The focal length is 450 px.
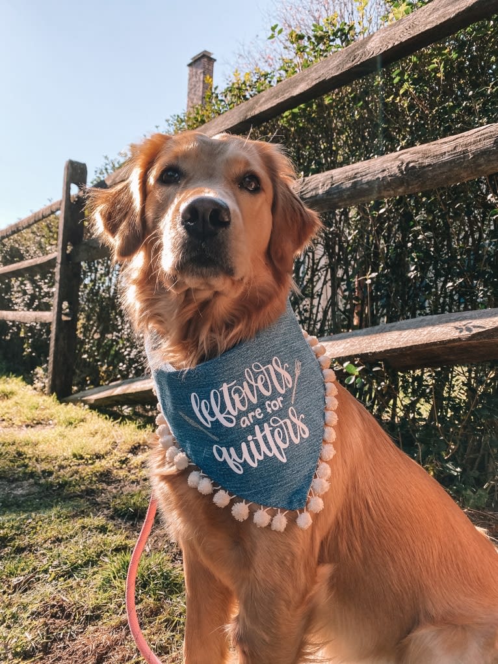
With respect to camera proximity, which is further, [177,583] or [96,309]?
[96,309]

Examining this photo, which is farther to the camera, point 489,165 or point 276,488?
point 489,165

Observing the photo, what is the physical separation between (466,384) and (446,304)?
0.51 meters

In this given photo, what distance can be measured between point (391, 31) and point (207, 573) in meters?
2.76

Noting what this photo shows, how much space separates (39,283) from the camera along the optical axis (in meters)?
6.45

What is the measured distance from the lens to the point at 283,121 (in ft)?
11.8

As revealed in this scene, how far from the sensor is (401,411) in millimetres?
2986

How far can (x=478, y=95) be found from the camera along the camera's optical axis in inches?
101

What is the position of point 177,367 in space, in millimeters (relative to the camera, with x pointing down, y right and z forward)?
(138, -279, 1767)

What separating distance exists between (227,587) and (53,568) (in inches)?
40.6

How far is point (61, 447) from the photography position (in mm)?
3662

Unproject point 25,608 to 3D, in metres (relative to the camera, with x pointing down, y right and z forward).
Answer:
(1.20, -0.98, 1.96)

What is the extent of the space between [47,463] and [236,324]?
2435 millimetres

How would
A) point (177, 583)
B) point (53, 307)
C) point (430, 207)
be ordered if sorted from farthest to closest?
1. point (53, 307)
2. point (430, 207)
3. point (177, 583)

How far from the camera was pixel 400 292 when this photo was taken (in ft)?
9.76

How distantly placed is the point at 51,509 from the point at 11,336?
5.26 meters

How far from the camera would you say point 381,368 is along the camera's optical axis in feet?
8.29

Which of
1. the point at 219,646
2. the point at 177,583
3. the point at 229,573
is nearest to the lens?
the point at 229,573

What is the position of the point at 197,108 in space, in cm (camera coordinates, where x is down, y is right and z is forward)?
(-233, -53, 470)

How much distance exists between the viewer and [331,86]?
280 cm

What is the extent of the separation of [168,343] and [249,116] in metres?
2.15

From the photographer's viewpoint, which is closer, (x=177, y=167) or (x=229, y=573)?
(x=229, y=573)

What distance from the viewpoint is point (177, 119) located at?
18.4 feet
